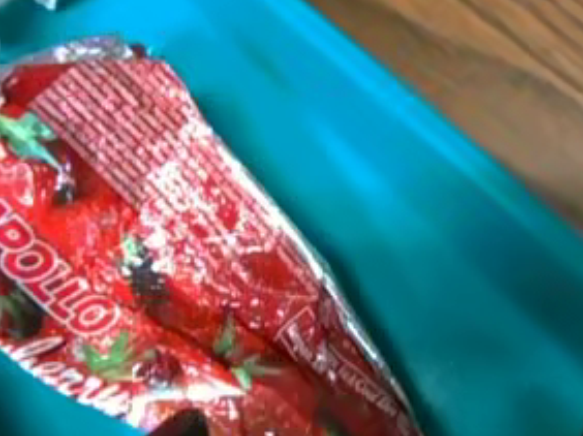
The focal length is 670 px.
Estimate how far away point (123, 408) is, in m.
0.113
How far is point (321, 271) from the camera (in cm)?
12.4
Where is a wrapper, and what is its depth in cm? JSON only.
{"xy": [50, 187], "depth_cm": 11.9}
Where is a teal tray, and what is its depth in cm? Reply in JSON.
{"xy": [524, 337], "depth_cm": 12.9}
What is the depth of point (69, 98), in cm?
12.1
